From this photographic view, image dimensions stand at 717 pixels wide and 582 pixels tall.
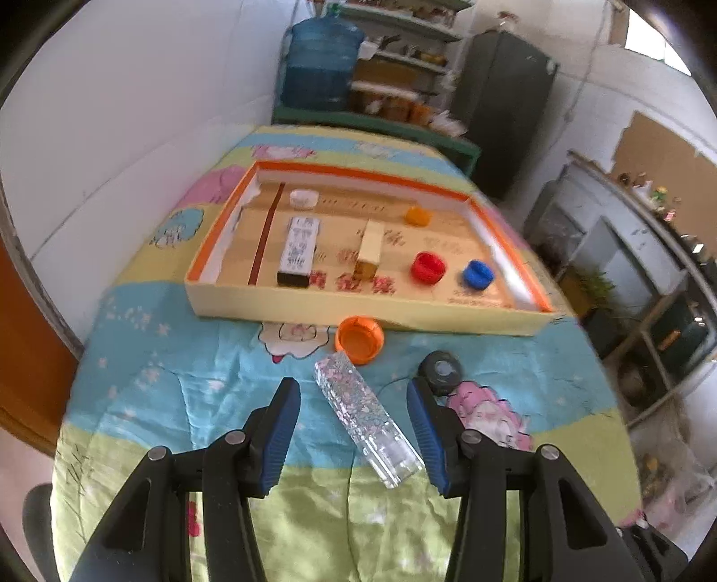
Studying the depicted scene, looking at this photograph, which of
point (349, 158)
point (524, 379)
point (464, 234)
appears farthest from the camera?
point (349, 158)

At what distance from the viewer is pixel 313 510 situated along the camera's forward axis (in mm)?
111

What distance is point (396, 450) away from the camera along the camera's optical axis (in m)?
0.125

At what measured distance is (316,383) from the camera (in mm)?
159

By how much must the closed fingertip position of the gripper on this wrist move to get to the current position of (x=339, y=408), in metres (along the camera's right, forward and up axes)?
(-0.008, 0.011, -0.017)

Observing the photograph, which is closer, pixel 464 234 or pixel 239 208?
pixel 239 208

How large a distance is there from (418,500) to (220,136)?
551 millimetres

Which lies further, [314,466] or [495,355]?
[495,355]

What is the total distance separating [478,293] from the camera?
0.811ft

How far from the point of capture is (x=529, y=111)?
4.398 feet

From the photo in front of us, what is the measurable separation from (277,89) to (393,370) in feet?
3.339

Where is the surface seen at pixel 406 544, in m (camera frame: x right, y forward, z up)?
(0.027, 0.104, -0.122)

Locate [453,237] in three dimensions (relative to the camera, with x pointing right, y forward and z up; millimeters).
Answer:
(114, 299, 87)

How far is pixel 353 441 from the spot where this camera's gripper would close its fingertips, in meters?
0.038

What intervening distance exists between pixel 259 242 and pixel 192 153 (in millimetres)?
219

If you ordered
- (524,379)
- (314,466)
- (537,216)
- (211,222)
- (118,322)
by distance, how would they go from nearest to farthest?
(314,466), (118,322), (524,379), (211,222), (537,216)

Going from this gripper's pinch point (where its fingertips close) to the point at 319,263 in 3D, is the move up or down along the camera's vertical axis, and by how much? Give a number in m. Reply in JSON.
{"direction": "up", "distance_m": 0.076}

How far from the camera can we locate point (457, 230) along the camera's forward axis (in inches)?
12.42

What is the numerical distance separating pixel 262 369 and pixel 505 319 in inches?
7.27

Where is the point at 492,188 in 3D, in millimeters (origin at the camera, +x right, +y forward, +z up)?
(1137, 1909, 1028)

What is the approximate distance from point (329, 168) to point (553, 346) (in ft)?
1.080

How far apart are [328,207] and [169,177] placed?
0.661 ft

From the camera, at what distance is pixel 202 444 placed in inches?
4.67

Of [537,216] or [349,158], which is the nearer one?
[349,158]

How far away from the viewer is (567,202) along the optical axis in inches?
40.32

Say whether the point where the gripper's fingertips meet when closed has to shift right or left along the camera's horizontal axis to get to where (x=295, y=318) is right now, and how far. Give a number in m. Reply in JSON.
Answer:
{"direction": "left", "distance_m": 0.038}

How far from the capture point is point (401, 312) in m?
0.181
